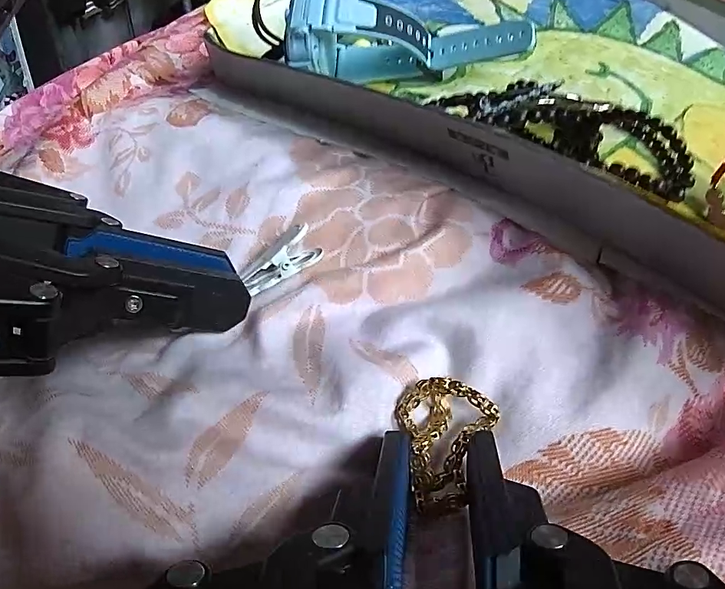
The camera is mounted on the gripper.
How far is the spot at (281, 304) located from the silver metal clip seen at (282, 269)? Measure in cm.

~1.3 cm

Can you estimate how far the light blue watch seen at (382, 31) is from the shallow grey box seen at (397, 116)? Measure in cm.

~4.8 cm

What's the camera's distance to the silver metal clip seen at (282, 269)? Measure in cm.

~15.3 cm

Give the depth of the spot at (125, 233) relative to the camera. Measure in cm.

~14.1 cm

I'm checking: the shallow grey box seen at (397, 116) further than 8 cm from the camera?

yes

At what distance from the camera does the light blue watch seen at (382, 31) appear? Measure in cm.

~17.9 cm

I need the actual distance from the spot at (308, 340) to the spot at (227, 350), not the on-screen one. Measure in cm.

~2.5 cm

